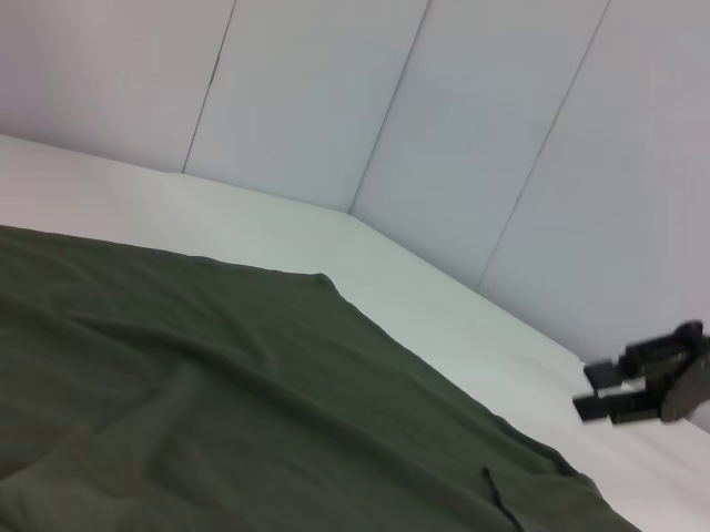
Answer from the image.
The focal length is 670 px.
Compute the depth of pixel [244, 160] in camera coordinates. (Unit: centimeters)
113.7 centimeters.
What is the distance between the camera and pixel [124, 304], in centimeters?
53.3 centimeters.
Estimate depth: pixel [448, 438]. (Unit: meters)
0.530 meters.
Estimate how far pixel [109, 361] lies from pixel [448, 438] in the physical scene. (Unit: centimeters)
26.0 centimeters.
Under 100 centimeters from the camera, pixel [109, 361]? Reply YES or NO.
YES.
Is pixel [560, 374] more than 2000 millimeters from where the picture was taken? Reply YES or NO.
NO.
